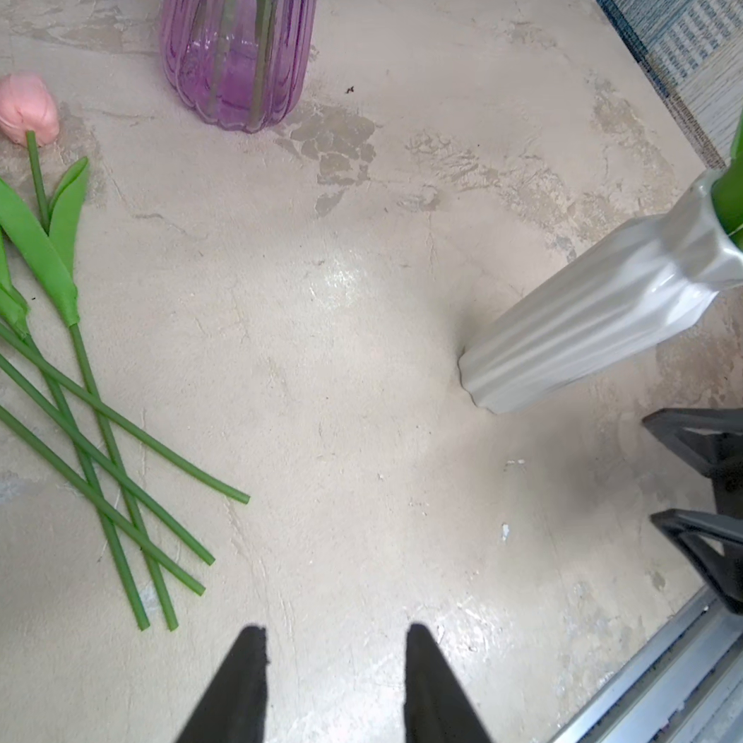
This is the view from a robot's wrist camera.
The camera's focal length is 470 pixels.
Query: Up or down, and how much, to bring the fingers in line with the white ribbed vase located at (600,314) in the wrist camera picture?
Result: Up by 6mm
Query: Left or right: which way must the jaws travel to line up with the white ribbed vase located at (600,314)?
Options: left | right
Result: right
Query: The white ribbed vase located at (600,314) — how far ahead of the fingertips along the approach axis?
Options: 172mm | 86mm
Result: 172mm
